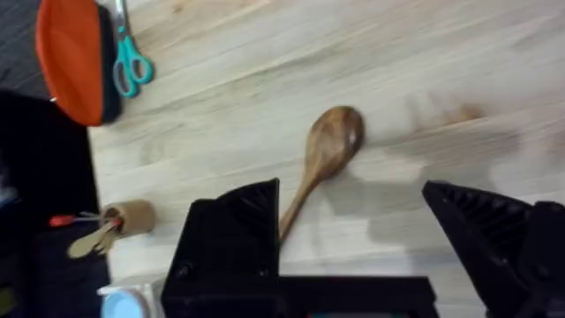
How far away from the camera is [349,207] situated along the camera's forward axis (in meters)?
0.416

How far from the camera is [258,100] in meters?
0.469

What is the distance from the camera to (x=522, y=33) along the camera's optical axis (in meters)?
0.348

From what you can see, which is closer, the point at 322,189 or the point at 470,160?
the point at 470,160

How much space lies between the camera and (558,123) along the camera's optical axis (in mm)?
334

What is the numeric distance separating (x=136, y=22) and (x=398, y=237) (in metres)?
0.547

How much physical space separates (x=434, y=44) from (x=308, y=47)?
0.157 meters

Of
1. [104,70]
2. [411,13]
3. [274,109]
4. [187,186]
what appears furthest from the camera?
[104,70]

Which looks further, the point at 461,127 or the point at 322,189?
the point at 322,189

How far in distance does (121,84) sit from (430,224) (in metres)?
0.536

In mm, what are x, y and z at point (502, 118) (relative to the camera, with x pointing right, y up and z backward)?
(245, 48, -353)

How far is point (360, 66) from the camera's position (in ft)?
1.355

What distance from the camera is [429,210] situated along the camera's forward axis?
37.9 cm

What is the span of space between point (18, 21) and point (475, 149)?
2679 millimetres

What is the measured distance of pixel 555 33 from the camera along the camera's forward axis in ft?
1.104

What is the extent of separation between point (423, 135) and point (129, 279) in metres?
0.508

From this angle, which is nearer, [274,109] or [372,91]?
[372,91]

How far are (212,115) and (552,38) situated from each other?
0.427m

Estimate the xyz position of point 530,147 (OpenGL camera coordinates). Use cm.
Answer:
(26.7, 1.5, -34.2)

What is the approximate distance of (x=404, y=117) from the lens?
15.42 inches

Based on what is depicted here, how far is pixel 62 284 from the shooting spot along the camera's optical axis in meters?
1.821

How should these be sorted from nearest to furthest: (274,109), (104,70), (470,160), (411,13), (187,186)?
(470,160)
(411,13)
(274,109)
(187,186)
(104,70)

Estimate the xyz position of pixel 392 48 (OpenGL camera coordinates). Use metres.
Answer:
(0.140, 0.141, -0.399)
